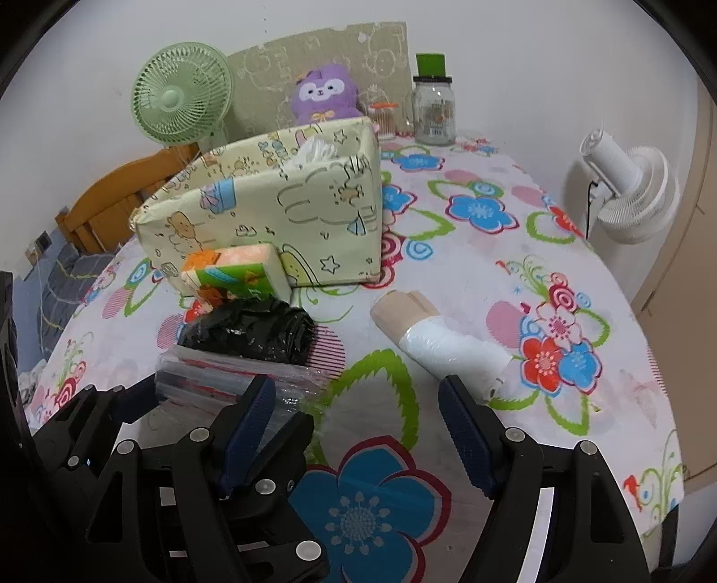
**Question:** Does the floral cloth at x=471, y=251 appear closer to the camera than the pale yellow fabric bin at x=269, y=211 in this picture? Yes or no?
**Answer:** no

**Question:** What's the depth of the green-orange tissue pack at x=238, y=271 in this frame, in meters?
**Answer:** Depth: 0.164 m.

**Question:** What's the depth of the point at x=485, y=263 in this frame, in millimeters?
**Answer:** About 209 mm.

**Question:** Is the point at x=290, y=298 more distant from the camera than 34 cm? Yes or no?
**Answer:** no

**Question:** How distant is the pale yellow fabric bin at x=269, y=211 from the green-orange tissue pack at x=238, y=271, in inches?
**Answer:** That's roughly 1.7 in.

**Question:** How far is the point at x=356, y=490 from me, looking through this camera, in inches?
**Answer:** About 4.5 in from the camera.

